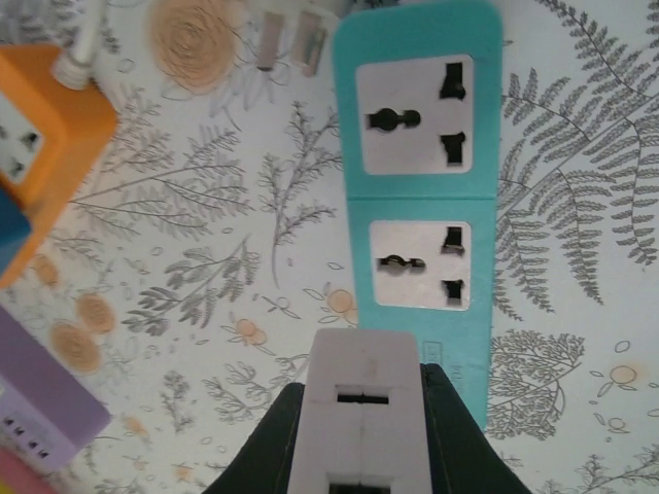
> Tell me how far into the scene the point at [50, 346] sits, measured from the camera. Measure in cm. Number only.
29.4
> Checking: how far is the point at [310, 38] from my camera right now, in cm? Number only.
16.5
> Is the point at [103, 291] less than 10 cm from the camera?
Nope
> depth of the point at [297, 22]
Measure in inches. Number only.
6.5
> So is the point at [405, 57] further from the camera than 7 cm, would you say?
Yep
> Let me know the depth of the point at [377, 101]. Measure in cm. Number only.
13.5
